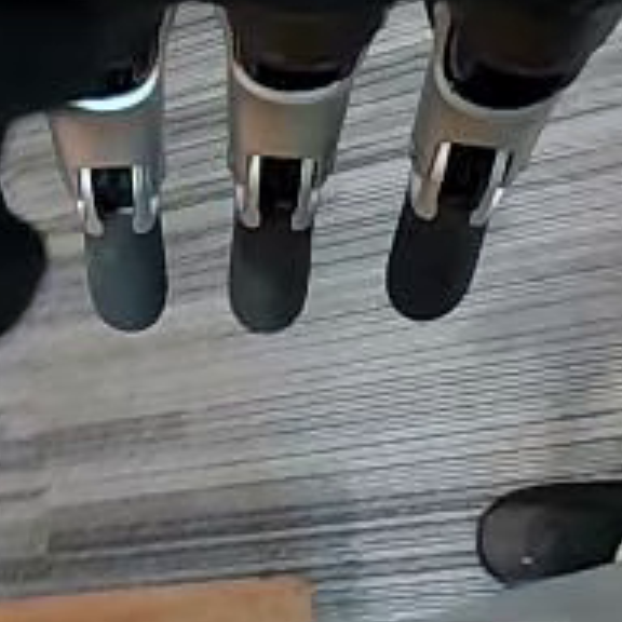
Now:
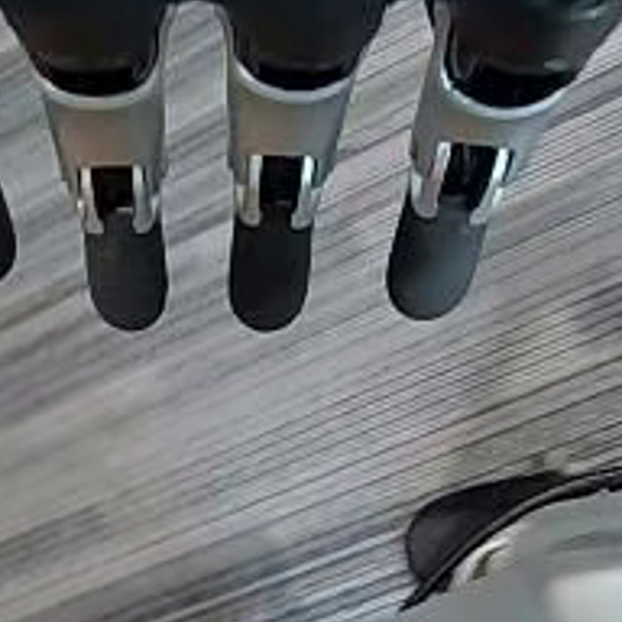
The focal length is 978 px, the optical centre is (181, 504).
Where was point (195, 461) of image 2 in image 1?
[293, 393]
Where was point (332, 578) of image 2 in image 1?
[397, 540]
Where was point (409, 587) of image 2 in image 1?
[477, 567]
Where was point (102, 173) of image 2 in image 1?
on the gripper
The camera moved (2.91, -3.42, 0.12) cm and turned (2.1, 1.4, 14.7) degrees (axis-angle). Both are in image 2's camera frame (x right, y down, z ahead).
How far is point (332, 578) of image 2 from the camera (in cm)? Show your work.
In image 1: (397, 540)
Lens distortion: small
Without the rotation = (397, 540) rotated by (-2.1, -1.4, -14.7) degrees = (379, 523)
Parallax in y = 523 - 578 = -55 px
Pixels from centre = 523 - 504 = 19 px
Depth = (focal length * move down - pixels from centre * move ahead) / parallax = (978 * (-3.42) - 19 * 0.12) / (-55) = (-3344.76 - 2.28) / (-55) = -3347.04 / (-55) = 60.9 cm
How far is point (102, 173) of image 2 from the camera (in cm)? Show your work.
In image 1: it moves with the camera, so can't triangulate
Estimated depth: about 15.6 cm
